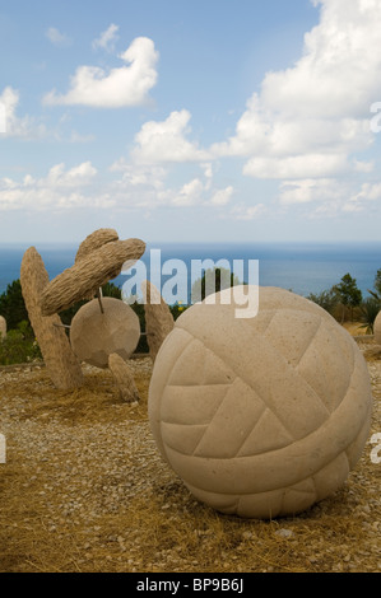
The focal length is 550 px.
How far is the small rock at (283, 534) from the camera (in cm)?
433.0
